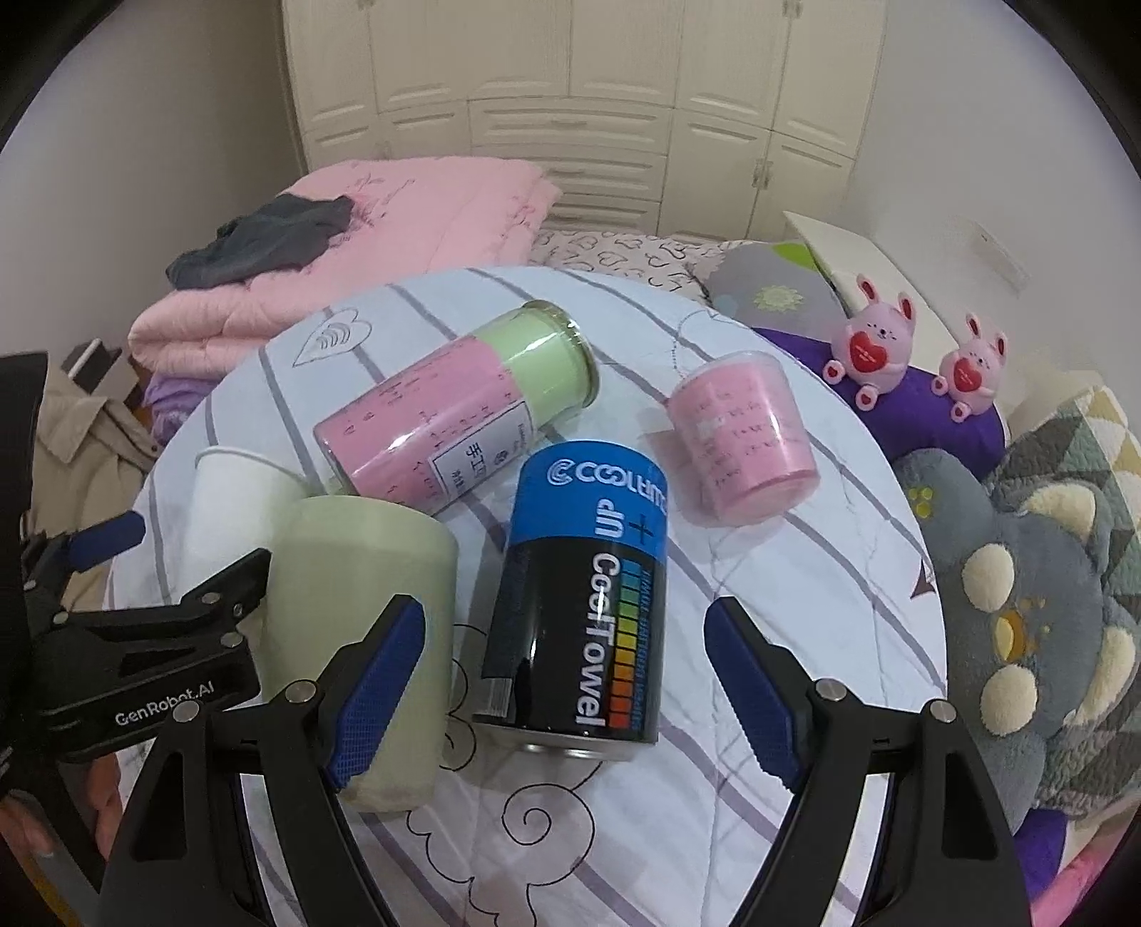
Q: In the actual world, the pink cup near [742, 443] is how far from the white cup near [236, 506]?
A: 8.8 inches
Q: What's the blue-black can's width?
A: 2.3 inches
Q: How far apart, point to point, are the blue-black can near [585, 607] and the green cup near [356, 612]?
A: 2.8 inches
